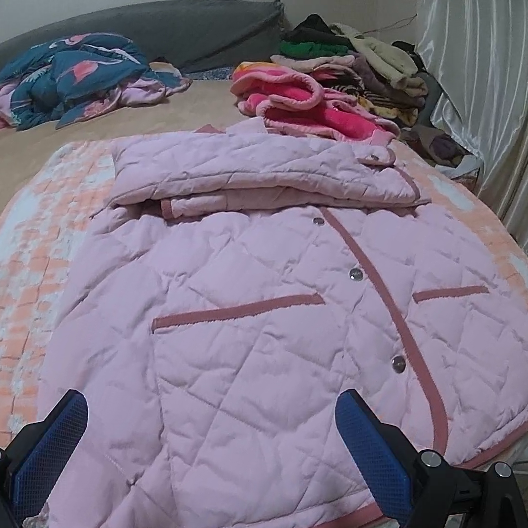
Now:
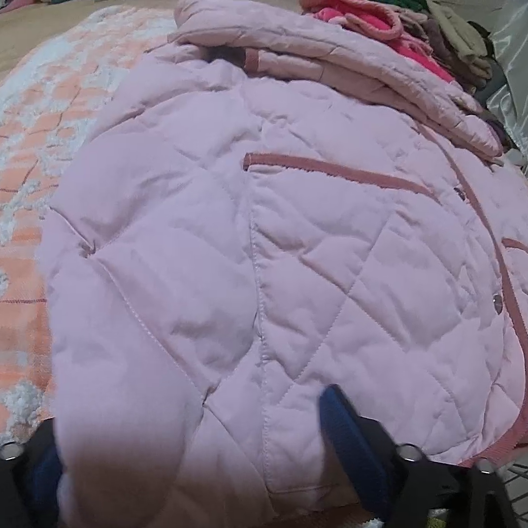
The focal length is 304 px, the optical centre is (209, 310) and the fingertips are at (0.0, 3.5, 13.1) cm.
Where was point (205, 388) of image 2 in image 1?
[133, 475]
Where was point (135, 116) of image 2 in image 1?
[83, 299]
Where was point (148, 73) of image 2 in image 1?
[88, 256]
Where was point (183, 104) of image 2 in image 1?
[113, 281]
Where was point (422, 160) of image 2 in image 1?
[313, 260]
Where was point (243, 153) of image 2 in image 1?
[151, 320]
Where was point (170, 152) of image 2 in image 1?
[105, 329]
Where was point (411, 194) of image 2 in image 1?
[281, 311]
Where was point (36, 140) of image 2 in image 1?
[25, 312]
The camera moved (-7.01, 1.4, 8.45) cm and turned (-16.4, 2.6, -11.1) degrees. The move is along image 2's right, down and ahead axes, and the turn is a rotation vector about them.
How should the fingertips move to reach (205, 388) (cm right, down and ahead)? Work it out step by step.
Match in image 1: (133, 475)
Lens distortion: too large to triangulate
Estimated depth ~ 10.7 cm
Right of the camera = (x - centre x) * depth / focal length = (205 - 209) * 10.7 / 304 = -0.1 cm
Down from the camera = (y - centre y) * depth / focal length = (388 - 310) * 10.7 / 304 = 2.7 cm
From the fingertips = (right, down, depth) - fingertips = (-0.1, 2.7, 10.7) - (0.0, 3.5, 13.1) = (-0.1, -0.8, -2.4) cm
Is that point where the fingertips would close? maybe
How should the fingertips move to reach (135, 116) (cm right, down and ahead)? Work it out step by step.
Match in image 1: (83, 299)
Lens distortion: significant, but it mostly cancels in the depth
With the camera's turn undone = (83, 299) rotated by (16.4, -2.6, 11.1) degrees = (71, 179)
Disparity in x = 71 - 135 = -64 px
Pixels from centre = 71 - 209 = -138 px
Depth = (focal length * move right - pixels from centre * move ahead) / disparity = (304 * (-7.01) - (-138) * 8.45) / (-64) = (-2131.04 - (-1166.1)) / (-64) = -964.94 / (-64) = 15.1 cm
Right of the camera ~ -4.4 cm
Down from the camera ~ -11.6 cm
From the fingertips = (right, down, depth) - fingertips = (-4.4, -11.6, 15.1) - (0.0, 3.5, 13.1) = (-4.4, -15.1, 2.0) cm
Is that point where the fingertips would close? no
